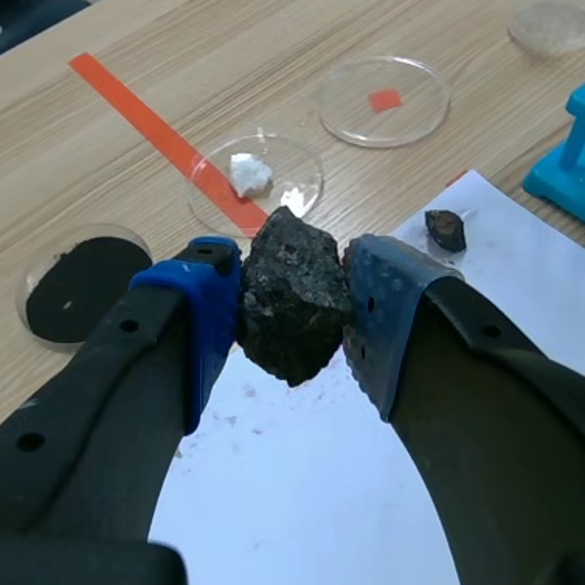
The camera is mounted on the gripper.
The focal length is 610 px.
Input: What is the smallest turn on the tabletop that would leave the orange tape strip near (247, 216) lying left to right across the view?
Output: 50°
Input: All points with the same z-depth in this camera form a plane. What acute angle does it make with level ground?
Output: 33°
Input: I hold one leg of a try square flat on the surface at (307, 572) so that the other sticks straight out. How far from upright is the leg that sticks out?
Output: 0°
